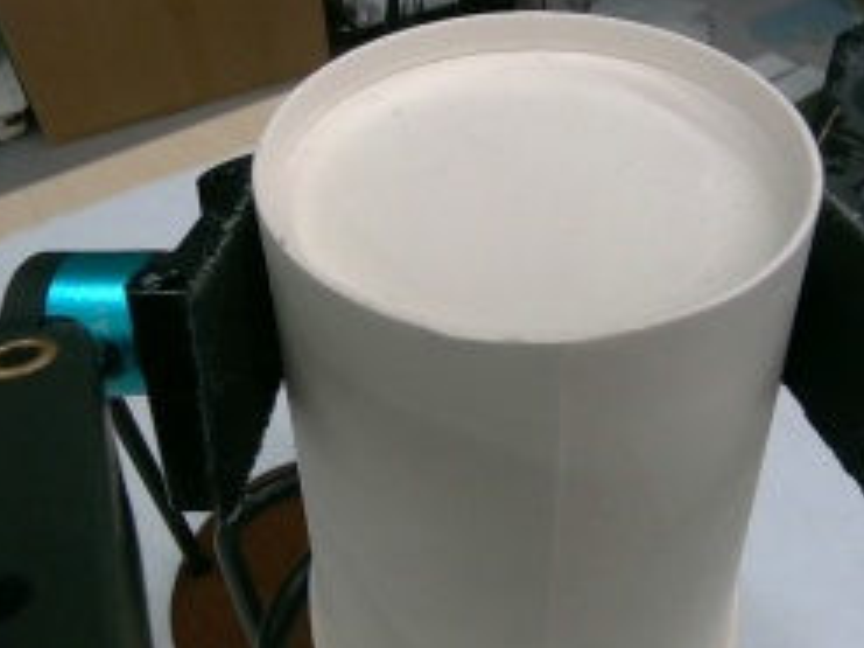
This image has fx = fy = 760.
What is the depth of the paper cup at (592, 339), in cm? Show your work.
True span ~ 5.2 cm
Opposite edges: (285, 339), (785, 339)
Span in the image = 785 - 285 = 500 px
Depth = focal length * true span / span in the image = 760 * 5.2 / 500 = 7.9 cm
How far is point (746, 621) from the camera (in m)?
0.277
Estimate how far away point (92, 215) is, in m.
0.487
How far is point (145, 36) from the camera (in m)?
1.781
